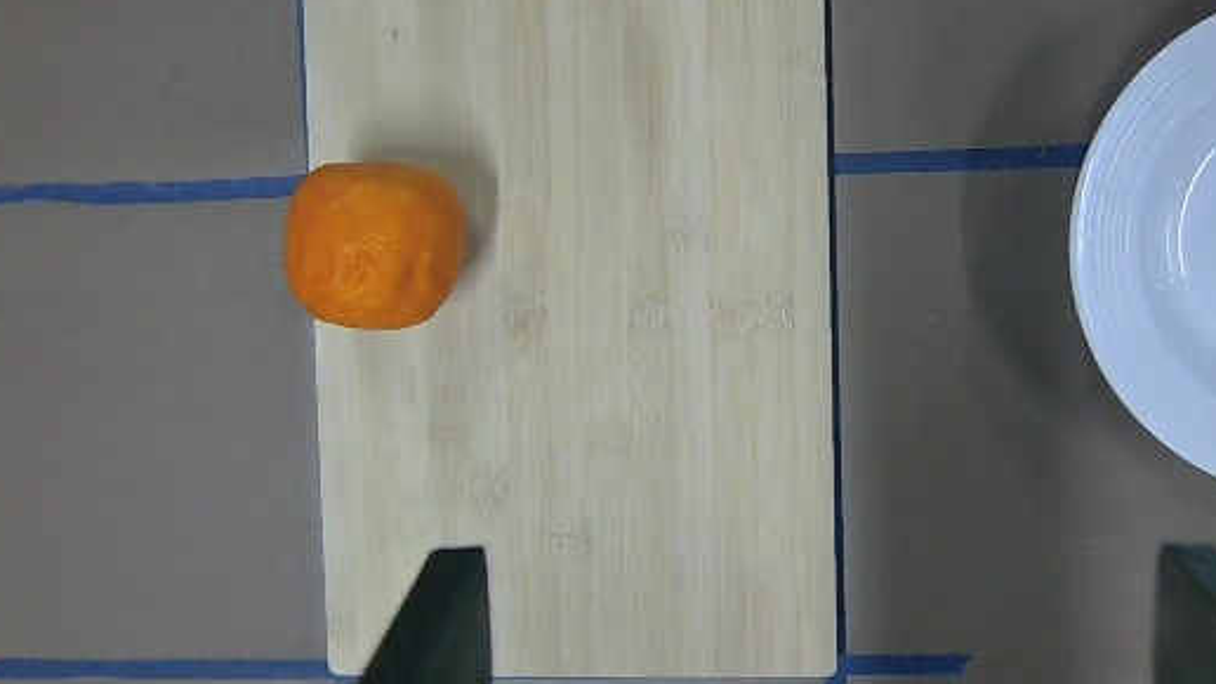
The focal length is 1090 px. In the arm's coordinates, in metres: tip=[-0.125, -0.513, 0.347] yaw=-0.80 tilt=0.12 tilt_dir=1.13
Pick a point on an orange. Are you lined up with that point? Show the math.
Orange: pixel (373, 244)
Spot straight below the gripper: (793, 302)
Gap right in the picture ≈ -0.170 m
Gap up in the picture ≈ 0.035 m
Picture right, in the arm's axes = (cos(yaw), sin(yaw)) = (cos(-0.80), sin(-0.80)) = (0.697, -0.717)
Picture up, in the arm's axes = (-sin(yaw), cos(yaw)) = (0.717, 0.697)
Move = gap right × picture right + gap up × picture up = -0.170 × (0.697, -0.717) + 0.035 × (0.717, 0.697) = (-0.093, 0.146) m
New position = tip + move = (-0.125, -0.513) + (-0.093, 0.146) = (-0.218, -0.367) m
Distance to move = √((-0.093)² + 0.146²) = 0.173 m
Lined up (within 0.02 m)? 0.173 ≥ 0.02, so no
